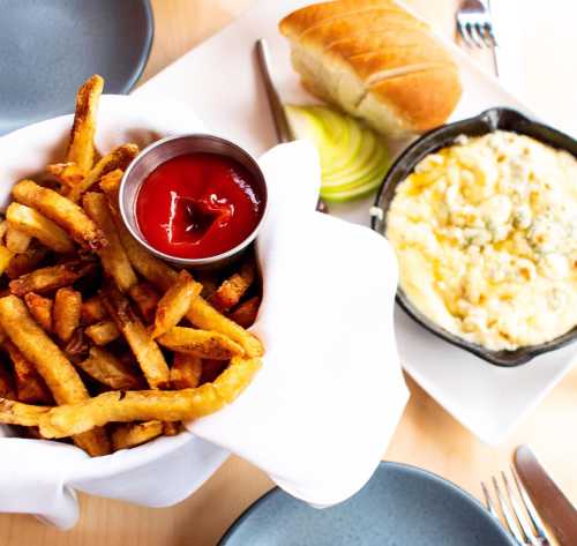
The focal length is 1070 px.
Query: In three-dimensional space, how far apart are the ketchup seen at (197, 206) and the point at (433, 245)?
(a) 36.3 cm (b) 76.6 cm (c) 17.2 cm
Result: (c) 17.2 cm
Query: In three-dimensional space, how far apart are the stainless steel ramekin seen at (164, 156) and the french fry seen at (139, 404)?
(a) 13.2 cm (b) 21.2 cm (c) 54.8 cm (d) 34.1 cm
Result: (a) 13.2 cm
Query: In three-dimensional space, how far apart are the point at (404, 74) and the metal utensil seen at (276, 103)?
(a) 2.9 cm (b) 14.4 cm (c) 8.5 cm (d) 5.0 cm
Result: (c) 8.5 cm
